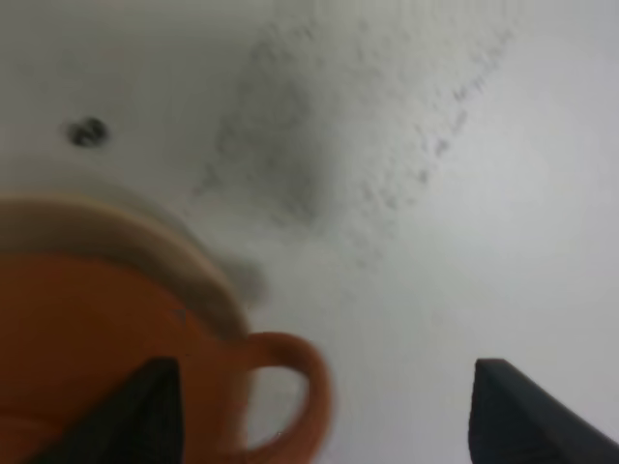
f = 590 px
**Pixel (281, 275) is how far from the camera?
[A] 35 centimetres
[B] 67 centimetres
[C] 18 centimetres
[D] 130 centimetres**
C

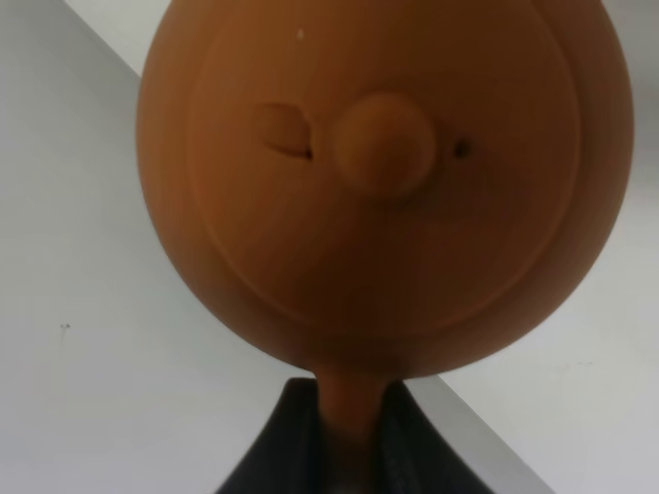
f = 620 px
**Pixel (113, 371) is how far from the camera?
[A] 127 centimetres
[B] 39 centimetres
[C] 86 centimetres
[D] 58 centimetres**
B

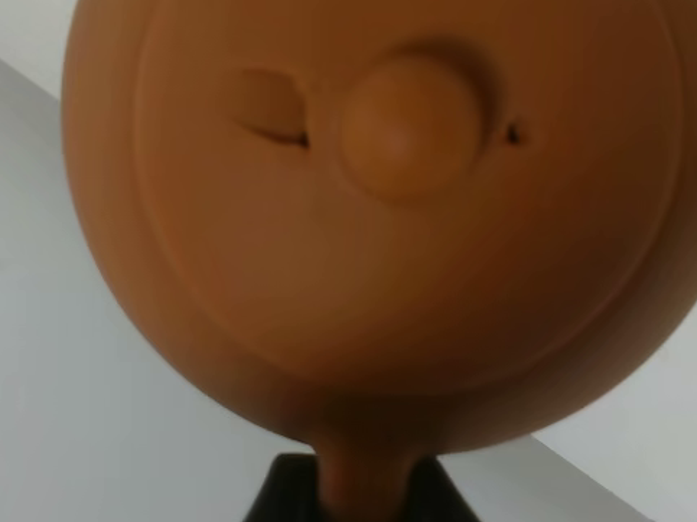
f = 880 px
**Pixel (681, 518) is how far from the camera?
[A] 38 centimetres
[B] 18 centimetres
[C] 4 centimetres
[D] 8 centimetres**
A

